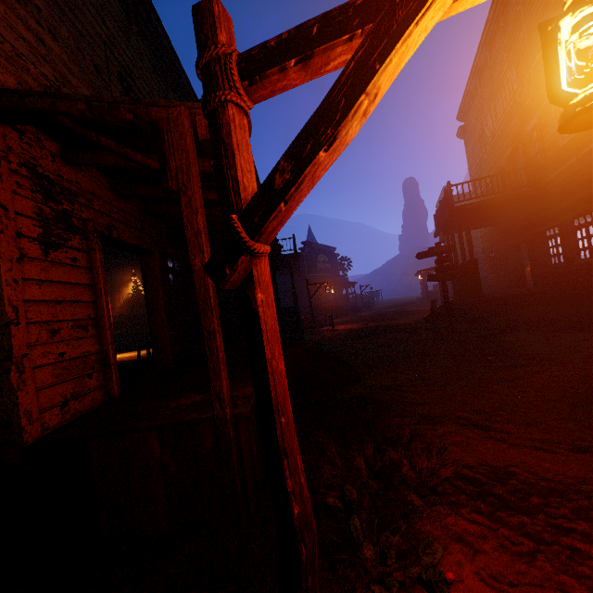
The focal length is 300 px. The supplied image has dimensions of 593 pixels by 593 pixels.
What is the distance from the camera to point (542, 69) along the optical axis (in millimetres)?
10008

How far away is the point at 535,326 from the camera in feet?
31.3

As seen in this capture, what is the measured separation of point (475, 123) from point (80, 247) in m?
21.7

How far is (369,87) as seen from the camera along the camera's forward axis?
1067 mm

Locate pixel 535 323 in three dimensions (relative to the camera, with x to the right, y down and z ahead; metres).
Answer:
(7.89, 0.90, 9.80)

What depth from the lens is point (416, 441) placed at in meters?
2.82

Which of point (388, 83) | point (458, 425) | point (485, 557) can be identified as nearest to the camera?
point (388, 83)

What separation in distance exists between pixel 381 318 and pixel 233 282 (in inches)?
831

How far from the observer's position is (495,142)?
596 inches

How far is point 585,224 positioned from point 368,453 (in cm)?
1080

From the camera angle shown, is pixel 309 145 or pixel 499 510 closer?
pixel 309 145

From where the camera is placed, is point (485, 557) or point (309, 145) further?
point (485, 557)

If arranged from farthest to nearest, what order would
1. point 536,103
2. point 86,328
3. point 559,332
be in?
point 536,103 > point 559,332 > point 86,328

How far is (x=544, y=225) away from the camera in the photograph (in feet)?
37.9

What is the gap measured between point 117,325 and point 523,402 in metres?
13.7

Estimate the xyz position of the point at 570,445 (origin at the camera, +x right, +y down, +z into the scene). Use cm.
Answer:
(287, 156, 311)

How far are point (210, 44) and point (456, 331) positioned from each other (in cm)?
1192

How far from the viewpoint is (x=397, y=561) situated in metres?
1.95

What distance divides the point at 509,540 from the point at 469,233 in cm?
1232

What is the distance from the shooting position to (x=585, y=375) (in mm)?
4953

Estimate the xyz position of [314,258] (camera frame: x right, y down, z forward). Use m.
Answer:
(2.18, -4.64, 35.81)

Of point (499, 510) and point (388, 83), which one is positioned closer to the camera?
point (388, 83)

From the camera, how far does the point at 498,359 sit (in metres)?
6.63
